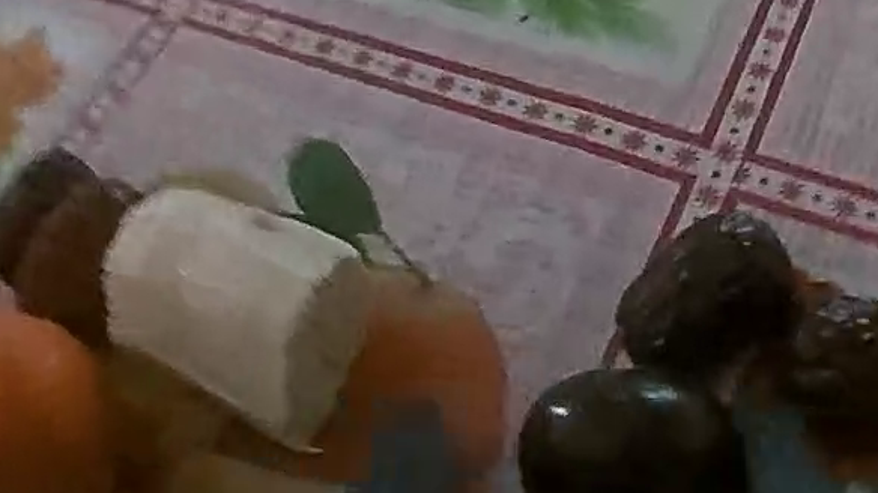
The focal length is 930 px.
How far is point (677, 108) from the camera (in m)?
0.160
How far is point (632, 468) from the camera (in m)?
0.109
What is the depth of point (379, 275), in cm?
14.7
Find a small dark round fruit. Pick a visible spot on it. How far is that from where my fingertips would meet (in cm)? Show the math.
Where the fingertips would meet: pixel (587, 440), depth ~ 12.9 cm
Small dark round fruit: pixel (626, 454), depth ~ 10.9 cm
Forward = object depth - fingertip depth = 10.9 - 12.9 = -2.0 cm
Right of the fingertips ~ 0.5 cm
Down from the fingertips ~ -0.4 cm
Straight-line distance = sqrt(forward**2 + right**2 + down**2) = sqrt((-2.0)**2 + 0.5**2 + (-0.4)**2) = 2.1 cm
